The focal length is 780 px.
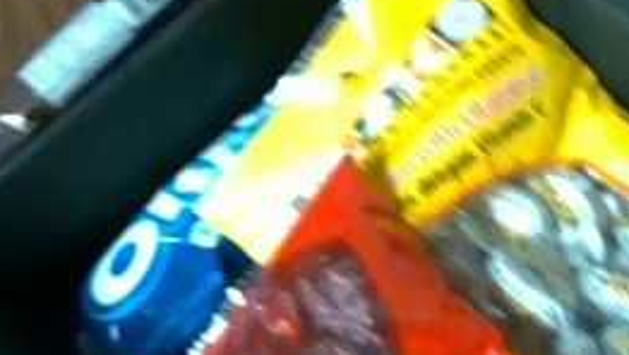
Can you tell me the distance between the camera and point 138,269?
0.242 m

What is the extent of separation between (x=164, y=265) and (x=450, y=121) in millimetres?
97

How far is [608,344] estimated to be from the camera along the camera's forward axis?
177 millimetres

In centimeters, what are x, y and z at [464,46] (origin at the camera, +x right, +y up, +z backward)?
(4.1, 3.6, -21.1)

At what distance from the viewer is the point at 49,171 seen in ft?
0.777

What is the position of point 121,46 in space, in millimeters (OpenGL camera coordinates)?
(-72, 50, -310)

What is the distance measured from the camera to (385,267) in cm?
17.1

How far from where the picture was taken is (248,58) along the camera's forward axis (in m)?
0.257

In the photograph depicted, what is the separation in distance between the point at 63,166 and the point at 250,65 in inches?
2.59

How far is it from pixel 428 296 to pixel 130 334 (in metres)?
0.110

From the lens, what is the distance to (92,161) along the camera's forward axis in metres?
0.244

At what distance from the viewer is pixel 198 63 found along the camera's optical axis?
244 mm

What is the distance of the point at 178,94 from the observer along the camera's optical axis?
0.246m

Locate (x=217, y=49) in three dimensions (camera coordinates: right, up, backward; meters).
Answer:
(-0.029, 0.039, -0.246)

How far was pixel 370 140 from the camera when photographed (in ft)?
0.712

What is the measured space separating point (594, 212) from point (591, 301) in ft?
0.081

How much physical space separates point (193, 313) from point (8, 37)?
0.186 metres
